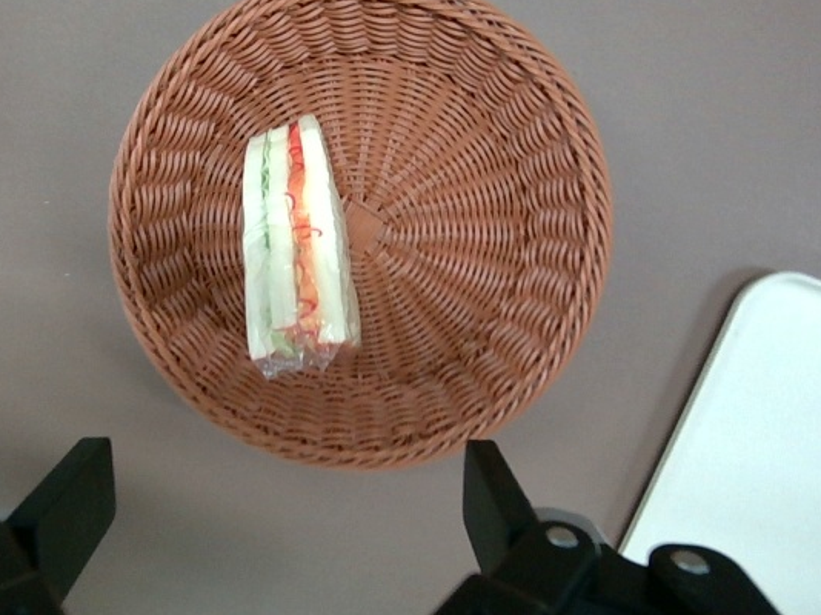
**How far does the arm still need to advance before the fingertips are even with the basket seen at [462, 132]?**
22.9 cm

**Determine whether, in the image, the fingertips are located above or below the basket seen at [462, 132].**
below

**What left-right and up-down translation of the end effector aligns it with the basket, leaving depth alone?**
right: 9.1 cm, up: 9.4 cm

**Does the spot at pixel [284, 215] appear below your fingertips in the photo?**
no

